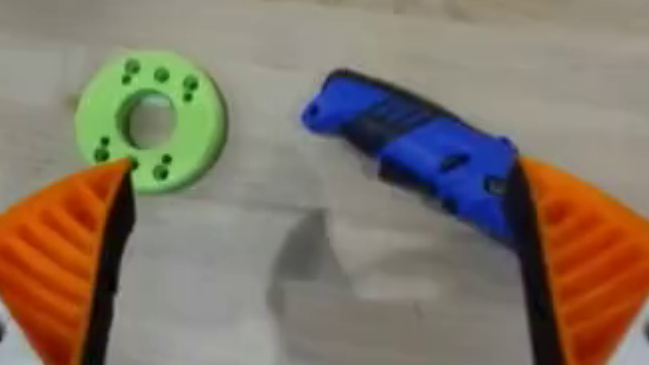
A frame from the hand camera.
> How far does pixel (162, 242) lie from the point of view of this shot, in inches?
It's 17.7 inches away.
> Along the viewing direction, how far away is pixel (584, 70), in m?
Looks like 0.449 meters.
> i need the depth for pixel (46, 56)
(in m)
About 0.468 meters from the camera.
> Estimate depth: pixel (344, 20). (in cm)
That's 46.1 centimeters.
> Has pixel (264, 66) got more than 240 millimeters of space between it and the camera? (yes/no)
Yes
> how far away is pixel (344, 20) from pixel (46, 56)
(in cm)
I'd say 19.5 centimeters.
